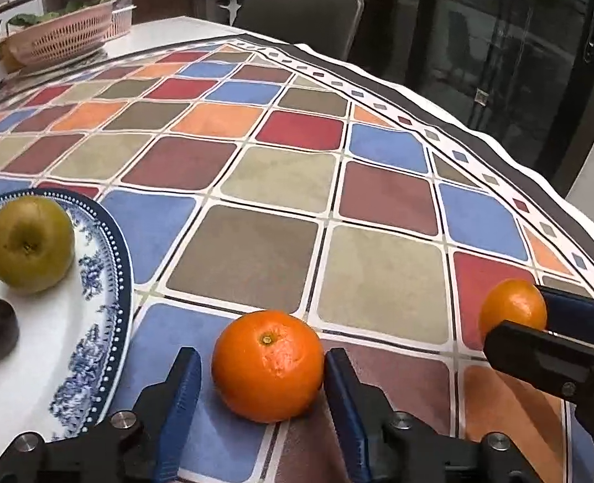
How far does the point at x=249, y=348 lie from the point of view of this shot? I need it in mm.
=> 102mm.
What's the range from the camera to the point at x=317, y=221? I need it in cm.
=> 19.6cm.
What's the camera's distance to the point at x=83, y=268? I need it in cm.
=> 14.3cm.
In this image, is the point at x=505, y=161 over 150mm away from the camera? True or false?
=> True.
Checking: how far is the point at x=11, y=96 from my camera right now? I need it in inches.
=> 15.0in.
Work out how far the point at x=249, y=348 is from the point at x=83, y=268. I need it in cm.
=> 10.1cm.
